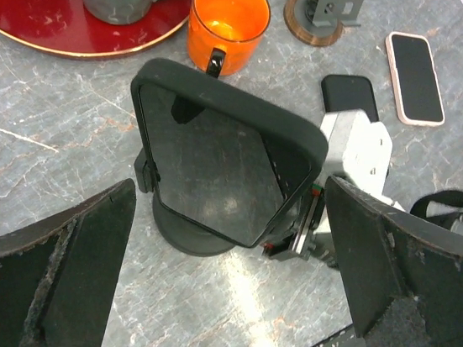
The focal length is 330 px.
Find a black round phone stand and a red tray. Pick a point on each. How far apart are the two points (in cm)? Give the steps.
Black round phone stand: at (191, 239), depth ≈ 34.5 cm
Red tray: at (47, 18), depth ≈ 38.0 cm
Difference in the image plane ≈ 30.1 cm
Depth difference = 38.0 - 34.5 = 3.5 cm
Total distance = sqrt(difference in the image plane^2 + depth difference^2) = sqrt(30.1^2 + 3.5^2) = 30.3 cm
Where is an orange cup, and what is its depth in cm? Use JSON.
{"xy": [230, 10], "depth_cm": 40.9}
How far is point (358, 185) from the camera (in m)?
0.174
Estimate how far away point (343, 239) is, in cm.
12.7
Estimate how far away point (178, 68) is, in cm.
11.9
